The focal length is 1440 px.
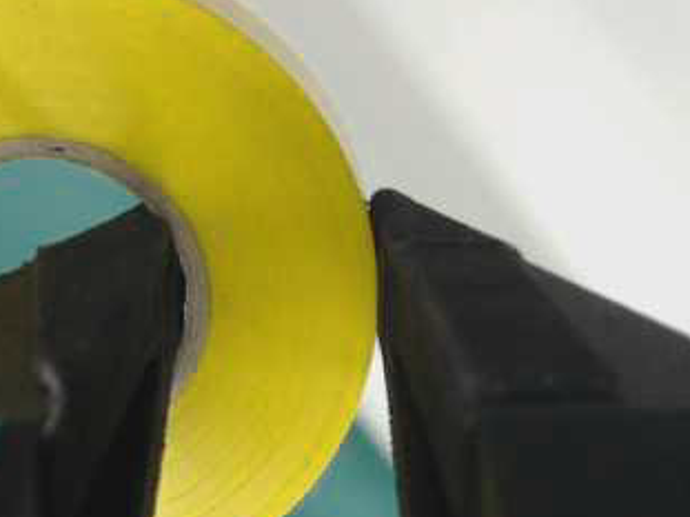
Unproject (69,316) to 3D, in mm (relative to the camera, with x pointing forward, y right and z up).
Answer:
(108, -21, -4)

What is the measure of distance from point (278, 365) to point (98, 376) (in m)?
0.05

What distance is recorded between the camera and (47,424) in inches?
3.61

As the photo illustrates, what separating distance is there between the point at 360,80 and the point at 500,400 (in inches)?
6.60

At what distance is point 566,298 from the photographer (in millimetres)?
113

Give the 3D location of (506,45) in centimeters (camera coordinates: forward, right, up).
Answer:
(25.6, 2.9, 3.8)

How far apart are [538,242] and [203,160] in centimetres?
12.9

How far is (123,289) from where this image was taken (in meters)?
0.12

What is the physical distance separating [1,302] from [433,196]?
0.16 metres

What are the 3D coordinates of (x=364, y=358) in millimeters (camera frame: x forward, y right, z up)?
(153, 2, -10)

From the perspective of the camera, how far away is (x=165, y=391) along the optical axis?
0.14 m

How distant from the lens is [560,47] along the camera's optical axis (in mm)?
257

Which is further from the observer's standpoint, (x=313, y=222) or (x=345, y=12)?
(x=345, y=12)

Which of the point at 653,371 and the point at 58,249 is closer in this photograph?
the point at 653,371

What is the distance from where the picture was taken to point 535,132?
260 millimetres

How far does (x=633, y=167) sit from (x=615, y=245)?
1.5 centimetres

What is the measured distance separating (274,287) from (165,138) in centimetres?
1.9

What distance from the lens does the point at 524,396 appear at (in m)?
0.09

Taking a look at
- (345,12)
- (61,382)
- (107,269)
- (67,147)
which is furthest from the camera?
(345,12)

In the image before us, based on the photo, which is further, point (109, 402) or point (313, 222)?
point (313, 222)

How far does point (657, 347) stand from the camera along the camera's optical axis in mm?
102

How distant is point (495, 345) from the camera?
0.10 meters

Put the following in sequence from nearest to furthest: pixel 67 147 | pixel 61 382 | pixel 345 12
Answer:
pixel 61 382
pixel 67 147
pixel 345 12
